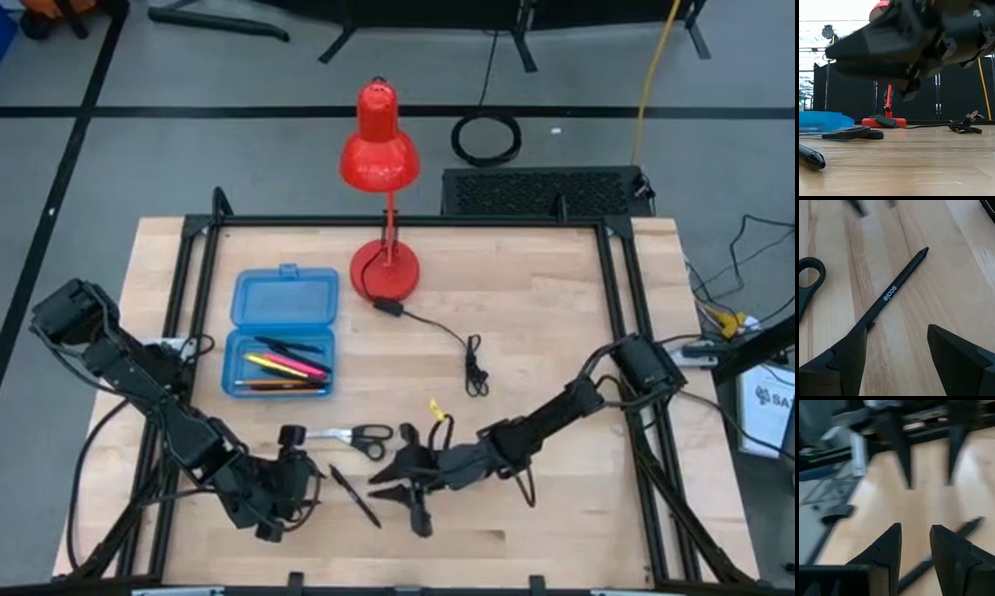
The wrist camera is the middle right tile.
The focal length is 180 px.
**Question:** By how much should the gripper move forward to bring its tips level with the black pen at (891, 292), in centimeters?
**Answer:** 7.2 cm

